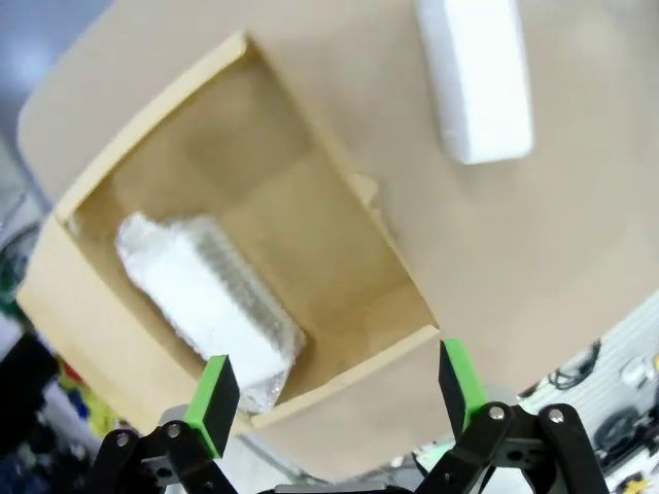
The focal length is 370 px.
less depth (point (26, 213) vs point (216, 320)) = point (216, 320)
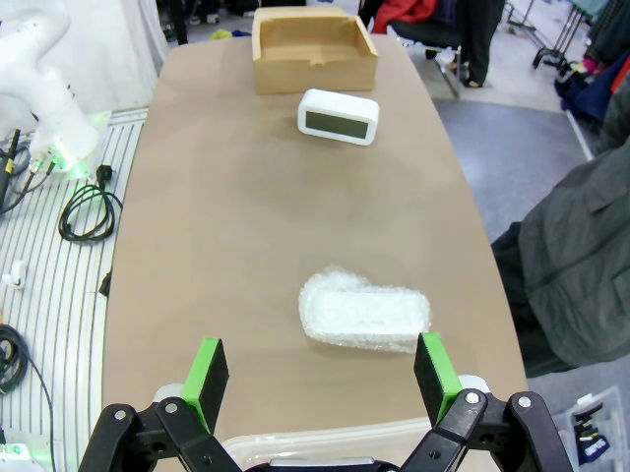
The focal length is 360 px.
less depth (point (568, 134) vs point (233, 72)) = point (233, 72)
